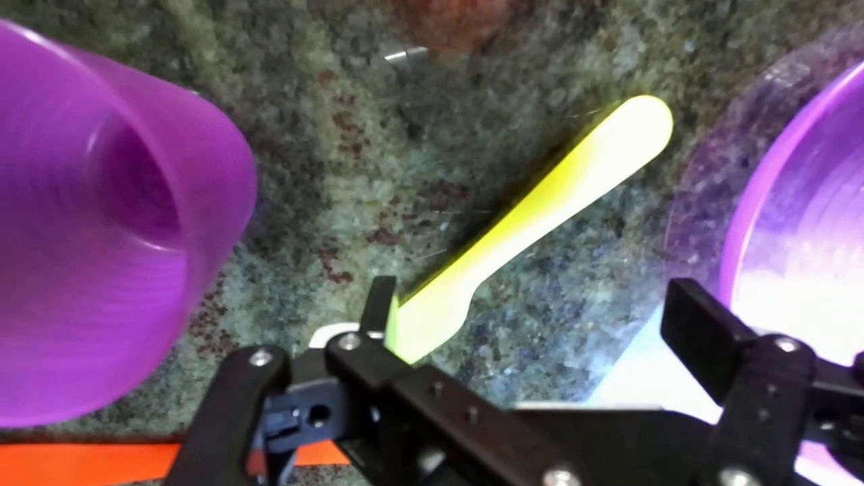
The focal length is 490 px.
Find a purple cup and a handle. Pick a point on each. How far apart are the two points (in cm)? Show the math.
Purple cup: at (127, 167), depth ≈ 16.5 cm
Handle: at (625, 142), depth ≈ 17.3 cm
Gap across the image ≈ 16.9 cm
Depth gap = 17.3 - 16.5 = 0.8 cm
Total distance = √(gap across the image² + depth gap²) = √(16.9² + 0.8²) = 16.9 cm
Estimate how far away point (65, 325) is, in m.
0.12
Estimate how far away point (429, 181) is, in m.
0.18
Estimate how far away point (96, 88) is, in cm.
8.3
